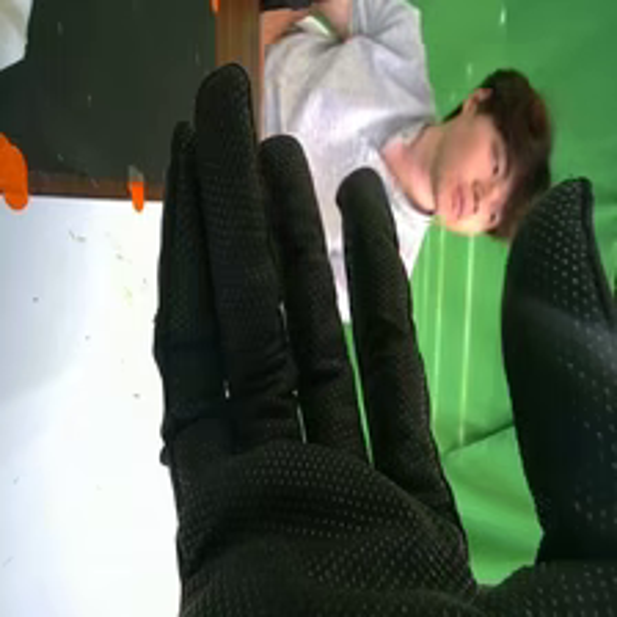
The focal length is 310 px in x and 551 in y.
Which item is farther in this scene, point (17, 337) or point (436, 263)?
point (436, 263)

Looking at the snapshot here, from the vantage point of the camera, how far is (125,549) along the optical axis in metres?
0.23

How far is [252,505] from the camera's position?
0.229 feet

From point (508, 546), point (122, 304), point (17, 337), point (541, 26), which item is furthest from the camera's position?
point (508, 546)

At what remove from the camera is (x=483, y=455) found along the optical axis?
1439mm

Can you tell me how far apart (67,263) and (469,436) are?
58.32 inches

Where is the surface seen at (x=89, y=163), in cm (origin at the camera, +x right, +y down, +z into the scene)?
(-14.4, -5.2, 20.0)

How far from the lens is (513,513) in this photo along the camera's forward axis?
143.8 centimetres

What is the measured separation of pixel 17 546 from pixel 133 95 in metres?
0.18

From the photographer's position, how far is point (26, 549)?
0.553 ft

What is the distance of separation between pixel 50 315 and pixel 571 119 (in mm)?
1362

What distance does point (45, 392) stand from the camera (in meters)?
0.18

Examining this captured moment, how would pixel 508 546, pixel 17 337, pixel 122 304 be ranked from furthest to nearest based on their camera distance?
pixel 508 546 → pixel 122 304 → pixel 17 337

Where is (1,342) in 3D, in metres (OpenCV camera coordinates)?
(-0.155, 0.010, 0.155)

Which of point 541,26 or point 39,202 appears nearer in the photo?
point 39,202

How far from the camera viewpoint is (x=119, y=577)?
0.23 metres

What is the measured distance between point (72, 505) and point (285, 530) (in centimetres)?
19.6

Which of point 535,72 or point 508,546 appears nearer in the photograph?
point 535,72

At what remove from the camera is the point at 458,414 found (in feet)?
4.44

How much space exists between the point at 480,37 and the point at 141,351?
127.7cm

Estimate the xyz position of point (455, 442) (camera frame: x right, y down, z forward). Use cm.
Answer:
(64.0, 33.8, 137.3)

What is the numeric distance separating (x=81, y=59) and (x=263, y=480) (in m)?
0.21

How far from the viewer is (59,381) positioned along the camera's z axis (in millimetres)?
183
